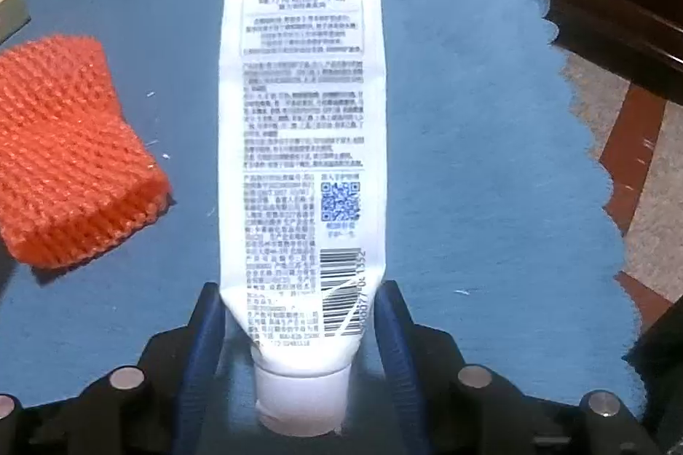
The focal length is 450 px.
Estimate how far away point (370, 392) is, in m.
0.146
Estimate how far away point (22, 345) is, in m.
0.175
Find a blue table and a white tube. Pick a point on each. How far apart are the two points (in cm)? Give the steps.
Blue table: pixel (482, 148), depth ≈ 21.6 cm
White tube: pixel (301, 148), depth ≈ 11.9 cm
Gap across the image ≈ 9.3 cm
Depth gap = 21.6 − 11.9 = 9.7 cm
Distance = √(gap across the image² + depth gap²) = √(9.3² + 9.7²) = 13.4 cm
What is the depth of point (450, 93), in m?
0.247
